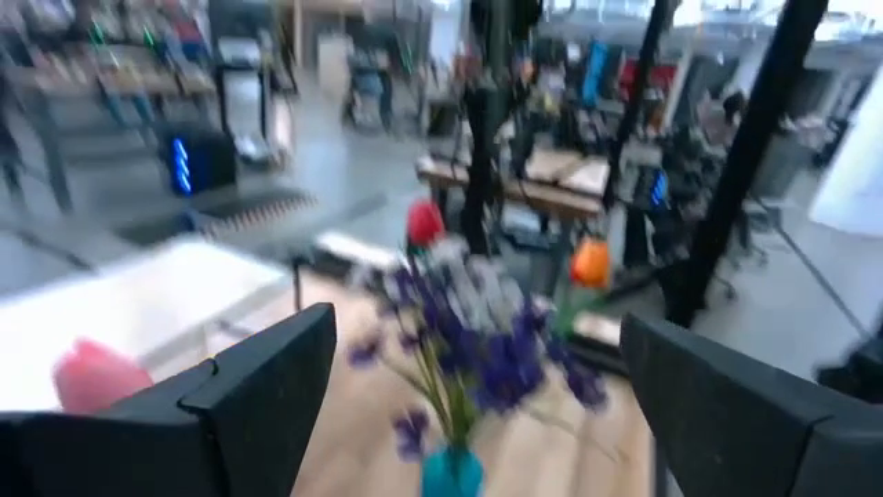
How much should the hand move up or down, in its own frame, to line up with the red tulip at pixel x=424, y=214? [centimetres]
6.7 down
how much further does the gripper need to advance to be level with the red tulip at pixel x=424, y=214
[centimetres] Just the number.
35.3
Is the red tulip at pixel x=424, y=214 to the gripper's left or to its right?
left
